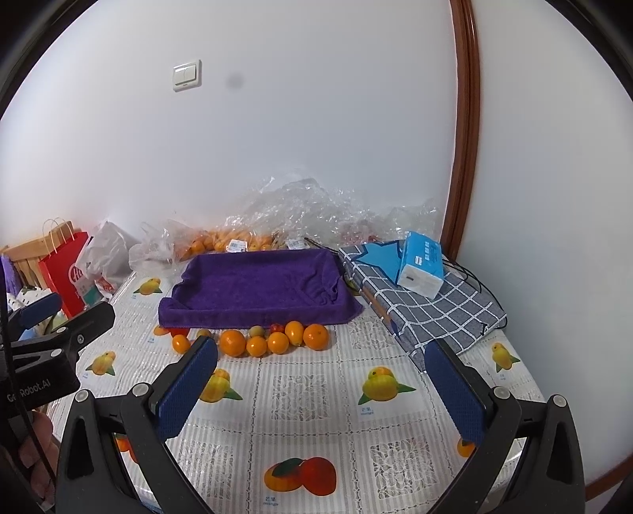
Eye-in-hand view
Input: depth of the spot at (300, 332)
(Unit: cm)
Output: 38.0 cm
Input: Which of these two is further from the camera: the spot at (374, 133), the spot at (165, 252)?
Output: the spot at (374, 133)
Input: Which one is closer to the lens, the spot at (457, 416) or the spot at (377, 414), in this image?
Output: the spot at (457, 416)
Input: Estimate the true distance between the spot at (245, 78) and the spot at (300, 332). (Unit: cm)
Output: 63.7 cm
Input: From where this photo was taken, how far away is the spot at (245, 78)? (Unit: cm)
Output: 47.5 cm
